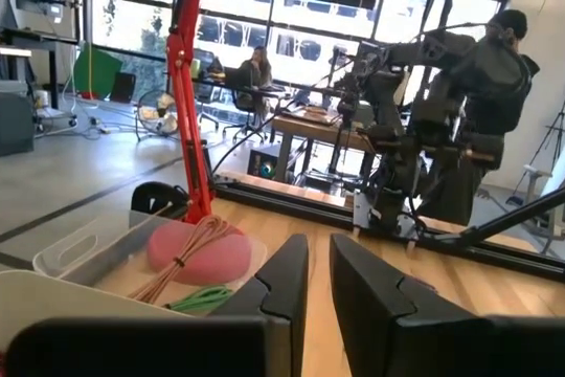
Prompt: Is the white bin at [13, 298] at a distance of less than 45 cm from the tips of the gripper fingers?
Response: yep

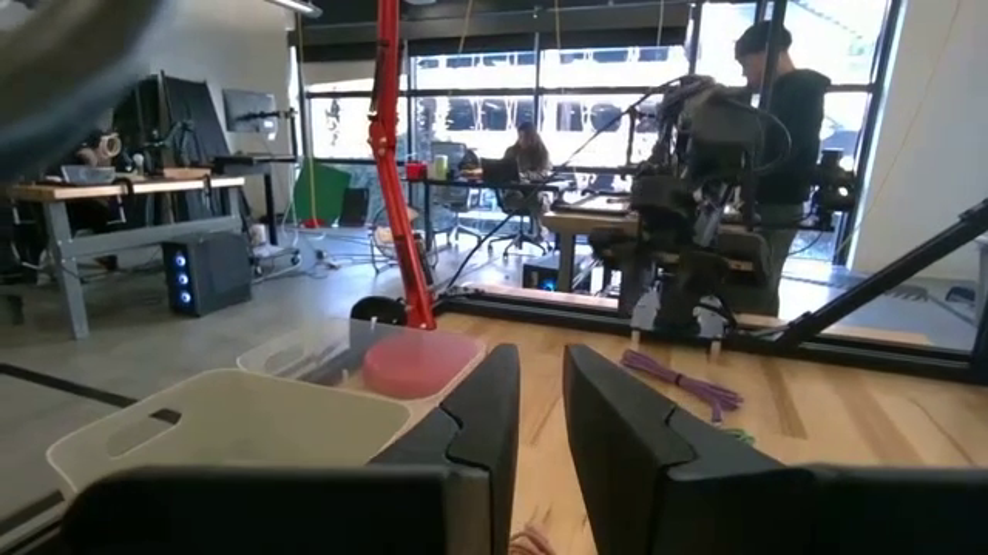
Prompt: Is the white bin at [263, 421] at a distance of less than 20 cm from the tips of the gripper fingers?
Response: nope

